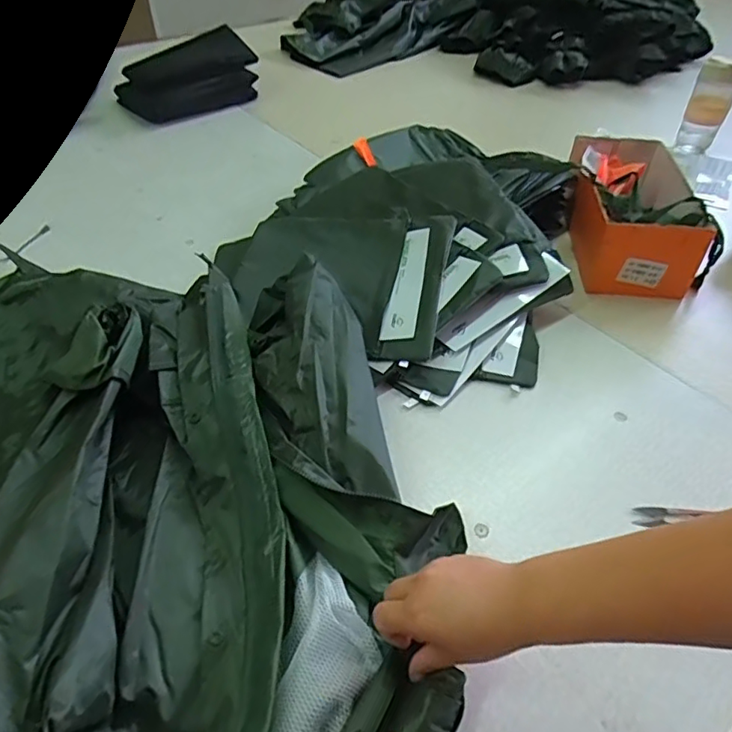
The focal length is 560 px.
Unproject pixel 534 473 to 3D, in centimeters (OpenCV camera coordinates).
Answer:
(18.5, 11.8, 60.8)

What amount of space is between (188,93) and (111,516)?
1.021 m

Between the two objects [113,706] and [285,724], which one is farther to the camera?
[113,706]

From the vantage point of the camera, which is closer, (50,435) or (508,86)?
(50,435)

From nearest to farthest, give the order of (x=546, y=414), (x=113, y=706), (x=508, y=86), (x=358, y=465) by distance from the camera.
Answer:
(x=113, y=706)
(x=358, y=465)
(x=546, y=414)
(x=508, y=86)

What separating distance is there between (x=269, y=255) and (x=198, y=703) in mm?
598

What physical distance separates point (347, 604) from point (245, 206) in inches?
30.63

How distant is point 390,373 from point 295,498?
222mm

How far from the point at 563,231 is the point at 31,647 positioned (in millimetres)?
939

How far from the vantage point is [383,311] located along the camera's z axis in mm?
744

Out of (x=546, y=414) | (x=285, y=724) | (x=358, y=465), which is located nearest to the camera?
(x=285, y=724)

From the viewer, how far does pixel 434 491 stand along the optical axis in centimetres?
58.8

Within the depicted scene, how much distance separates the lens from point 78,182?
103.2 centimetres

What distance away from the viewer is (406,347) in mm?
691

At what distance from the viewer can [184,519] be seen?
550mm

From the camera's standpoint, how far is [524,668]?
454 millimetres

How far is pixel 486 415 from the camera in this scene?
2.169 feet

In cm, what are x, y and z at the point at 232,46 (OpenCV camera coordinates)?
(-31.8, -76.2, 132.6)

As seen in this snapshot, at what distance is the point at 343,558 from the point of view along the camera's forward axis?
501mm

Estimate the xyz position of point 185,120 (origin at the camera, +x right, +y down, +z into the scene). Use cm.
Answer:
(-40.0, -54.6, 123.6)

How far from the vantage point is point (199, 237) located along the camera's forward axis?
3.065 ft

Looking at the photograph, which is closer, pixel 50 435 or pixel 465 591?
pixel 465 591

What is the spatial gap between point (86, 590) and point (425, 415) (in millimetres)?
384
